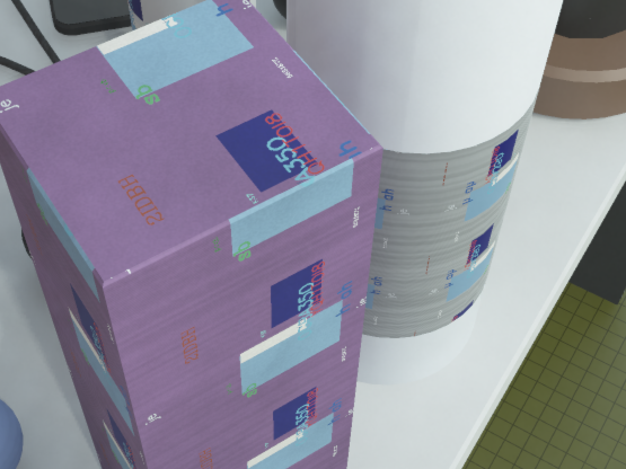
Does the spot at (346, 369) lie farther from the camera than the box near (201, 264)?
=> yes
What's the camera depth reading for the spot at (316, 354)?
=> 31.0cm
What's the distance between the box near (201, 264) and the spot at (346, 369)?
=> 10.2cm
Is the spot at (474, 218) more in the foreground than the spot at (270, 228)?
=> no
